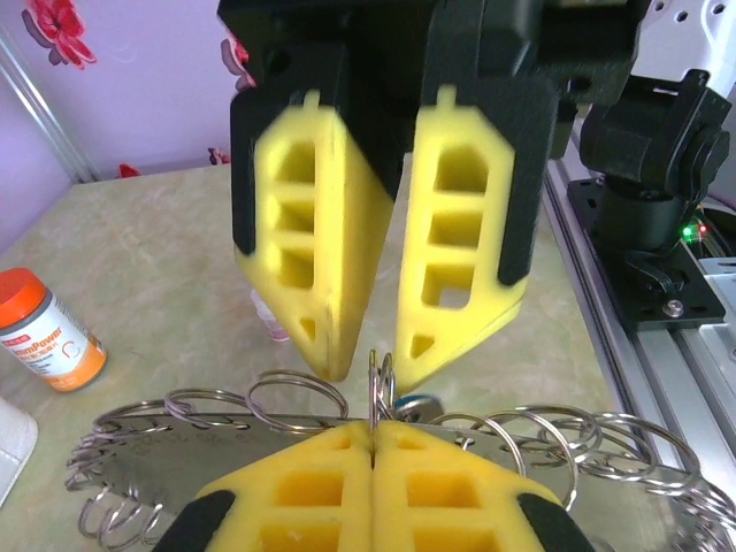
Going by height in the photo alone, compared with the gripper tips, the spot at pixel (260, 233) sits higher.
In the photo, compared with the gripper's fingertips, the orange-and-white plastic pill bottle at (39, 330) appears higher.
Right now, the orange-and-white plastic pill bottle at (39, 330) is 15 in from the gripper tips.
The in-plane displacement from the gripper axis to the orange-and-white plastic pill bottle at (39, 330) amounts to 11 in to the left and 5 in down.
